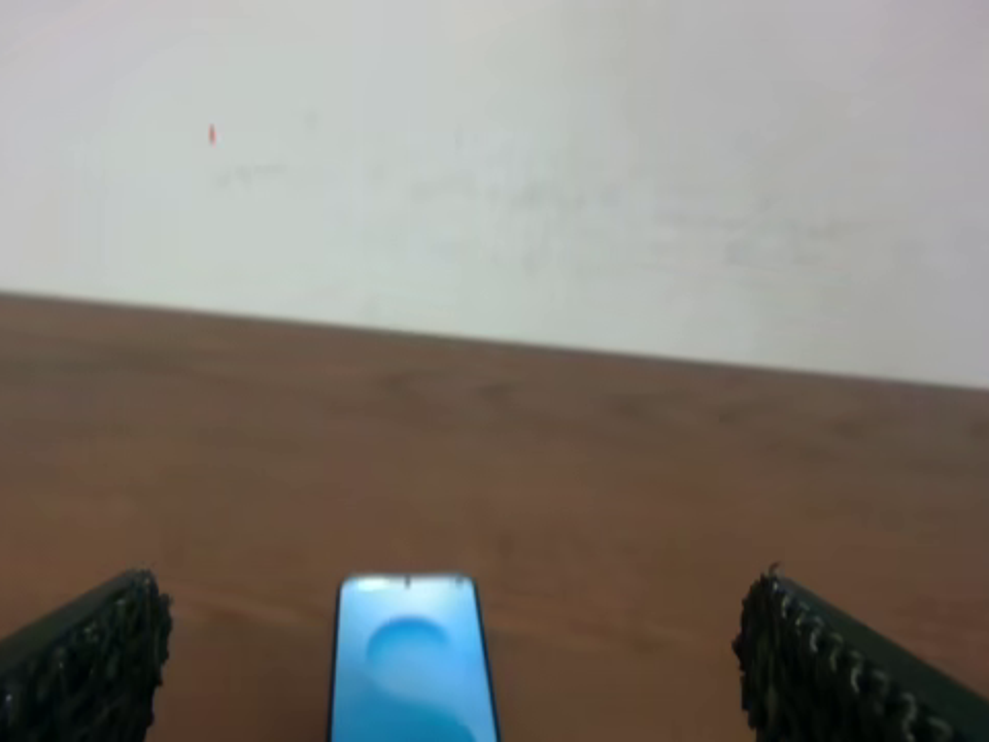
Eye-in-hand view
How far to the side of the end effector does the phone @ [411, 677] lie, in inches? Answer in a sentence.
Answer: The TCP must translate sideways to align with the phone @ [411, 677], by 0.9 inches left.
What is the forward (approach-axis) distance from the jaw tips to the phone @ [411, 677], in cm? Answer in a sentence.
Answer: The forward distance from the fingertips along the gripper's axis to the phone @ [411, 677] is 15.1 centimeters.
